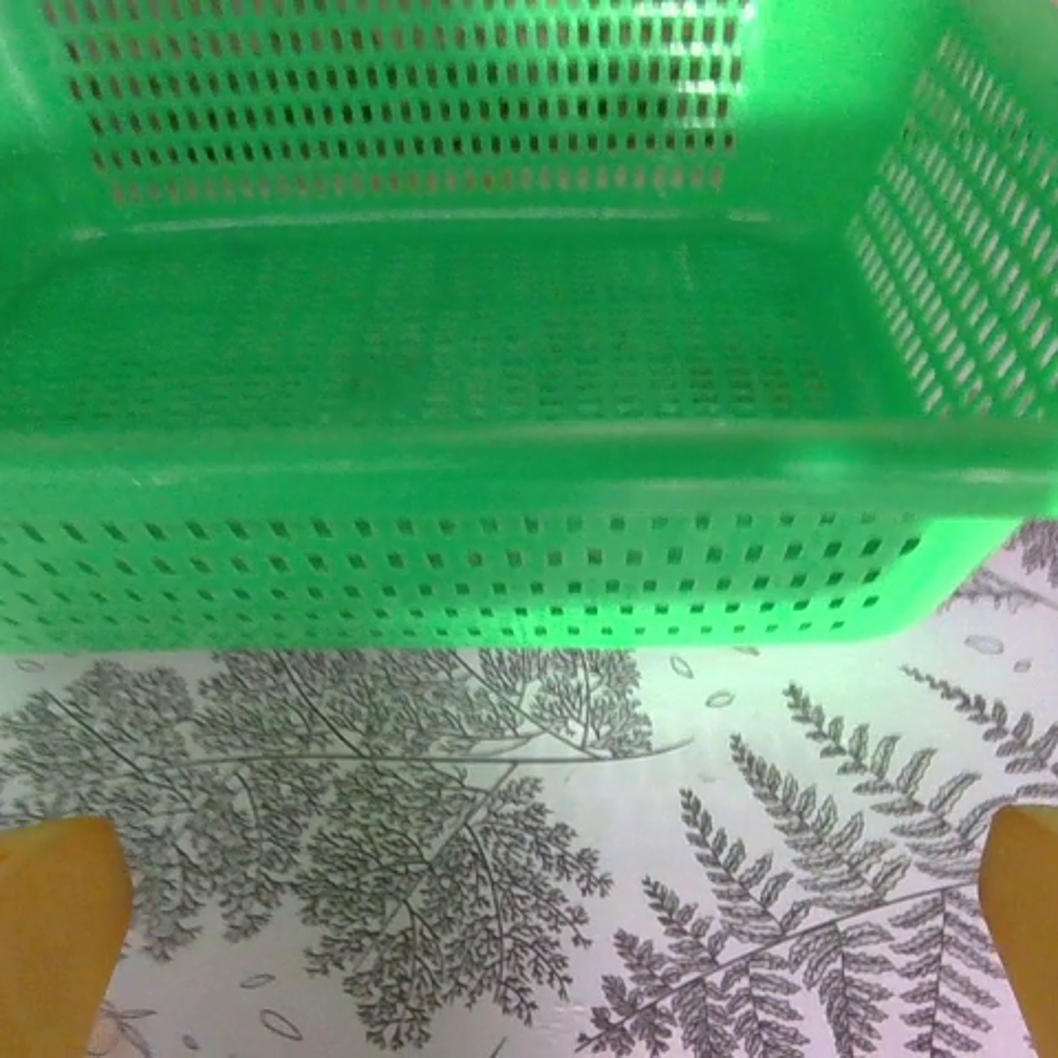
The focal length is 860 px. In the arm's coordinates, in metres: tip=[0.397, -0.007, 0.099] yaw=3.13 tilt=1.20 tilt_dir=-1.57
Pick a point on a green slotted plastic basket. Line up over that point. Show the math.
Green slotted plastic basket: pixel (494, 466)
Spot straight below the gripper: (567, 1050)
Gap right in the picture ~ -0.007 m
Gap up in the picture ~ 0.049 m
Picture right, in the arm's axes = (cos(yaw), sin(yaw)) = (cos(3.13), sin(3.13)) = (-1.000, 0.012)
Picture up, in the arm's axes = (-sin(yaw), cos(yaw)) = (-0.012, -1.000)
Move = gap right * picture right + gap up * picture up = -0.007 * (-1.000, 0.012) + 0.049 * (-0.012, -1.000) = (0.006, -0.049) m
Target = tip + move = (0.397, -0.007) + (0.006, -0.049) = (0.403, -0.056) m
Distance to move = sqrt(0.006**2 + (-0.049)**2) = 0.049 m
Lined up before moving (within 0.02 m)? 0.049 >= 0.02, so no
